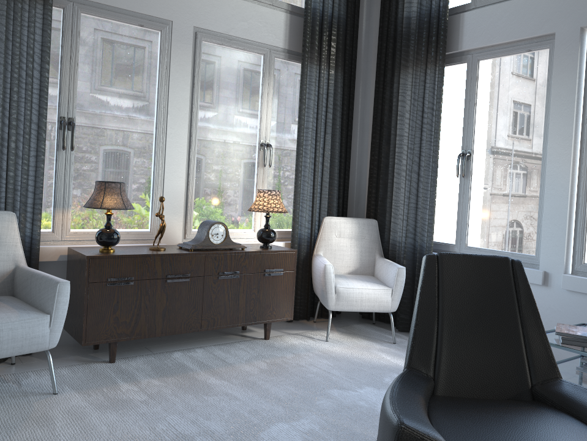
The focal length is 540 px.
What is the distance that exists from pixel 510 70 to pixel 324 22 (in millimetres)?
1421

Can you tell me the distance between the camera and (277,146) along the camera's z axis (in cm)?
416

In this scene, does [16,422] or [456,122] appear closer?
[16,422]

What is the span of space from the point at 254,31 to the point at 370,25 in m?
1.19

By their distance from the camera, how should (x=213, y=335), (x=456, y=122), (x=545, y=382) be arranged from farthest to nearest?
(x=456, y=122)
(x=213, y=335)
(x=545, y=382)

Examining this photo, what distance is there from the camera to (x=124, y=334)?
3029mm

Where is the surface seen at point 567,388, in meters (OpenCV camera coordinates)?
(0.92, 0.56, 1.85)

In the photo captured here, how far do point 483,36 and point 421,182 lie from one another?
1.10m

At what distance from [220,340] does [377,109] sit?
2.18 metres

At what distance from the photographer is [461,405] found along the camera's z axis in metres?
1.81

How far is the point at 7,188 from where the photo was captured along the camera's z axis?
289 centimetres

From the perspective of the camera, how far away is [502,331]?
6.50ft

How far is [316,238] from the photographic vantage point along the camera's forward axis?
433cm

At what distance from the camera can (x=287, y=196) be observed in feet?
14.0

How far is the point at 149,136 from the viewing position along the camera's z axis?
3541 mm

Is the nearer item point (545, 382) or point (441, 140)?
point (545, 382)

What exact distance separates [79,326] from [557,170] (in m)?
2.92

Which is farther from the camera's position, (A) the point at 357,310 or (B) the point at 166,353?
(A) the point at 357,310

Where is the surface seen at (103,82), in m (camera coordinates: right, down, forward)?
(-1.18, -0.86, 3.34)

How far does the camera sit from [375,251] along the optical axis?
13.9ft

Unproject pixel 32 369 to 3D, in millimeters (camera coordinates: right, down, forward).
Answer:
(-1374, 782, 2880)

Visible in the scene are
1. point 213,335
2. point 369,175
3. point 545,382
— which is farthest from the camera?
point 369,175

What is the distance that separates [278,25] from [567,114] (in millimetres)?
2107
